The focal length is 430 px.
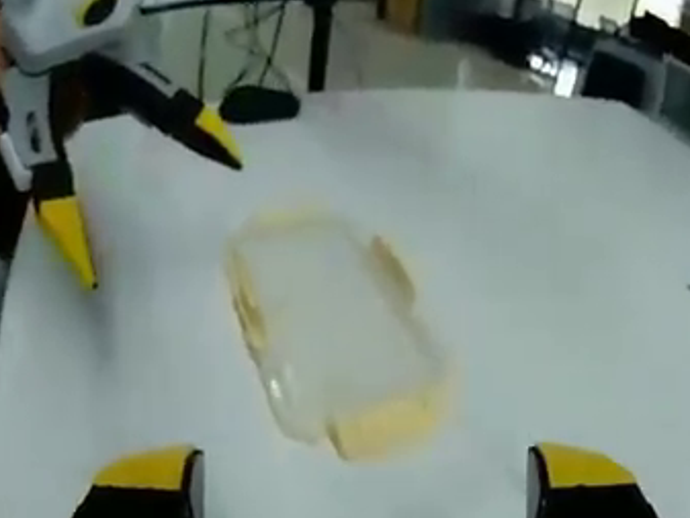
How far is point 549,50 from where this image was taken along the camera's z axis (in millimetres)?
4017

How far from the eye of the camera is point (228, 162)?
0.906ft

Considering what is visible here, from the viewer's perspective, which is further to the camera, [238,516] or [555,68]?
[555,68]

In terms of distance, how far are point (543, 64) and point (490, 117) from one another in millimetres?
4266

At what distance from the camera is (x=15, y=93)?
0.587ft

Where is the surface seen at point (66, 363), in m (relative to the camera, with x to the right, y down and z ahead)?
(-0.174, 0.066, 0.227)

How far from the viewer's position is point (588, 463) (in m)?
0.09

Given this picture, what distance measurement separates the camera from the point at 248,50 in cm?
93.1

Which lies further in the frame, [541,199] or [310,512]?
[541,199]

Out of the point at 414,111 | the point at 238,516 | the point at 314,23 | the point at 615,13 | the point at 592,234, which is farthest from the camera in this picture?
the point at 615,13

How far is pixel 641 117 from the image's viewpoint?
0.85 m

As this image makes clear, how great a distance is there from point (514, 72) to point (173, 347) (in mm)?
4360

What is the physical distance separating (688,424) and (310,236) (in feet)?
1.10

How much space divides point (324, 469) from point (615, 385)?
0.690 feet

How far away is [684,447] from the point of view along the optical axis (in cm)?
21.6

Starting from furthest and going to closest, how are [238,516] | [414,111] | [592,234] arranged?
[414,111] → [592,234] → [238,516]

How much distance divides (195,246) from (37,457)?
0.640 ft

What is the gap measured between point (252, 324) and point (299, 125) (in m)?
0.31

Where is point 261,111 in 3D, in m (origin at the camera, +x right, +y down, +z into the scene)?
(-0.102, -0.177, 0.497)

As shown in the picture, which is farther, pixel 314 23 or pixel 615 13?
pixel 615 13

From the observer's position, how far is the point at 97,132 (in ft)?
1.50

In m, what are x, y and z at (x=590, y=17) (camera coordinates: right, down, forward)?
(2.766, -2.730, 3.789)

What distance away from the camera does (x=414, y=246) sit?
351 millimetres
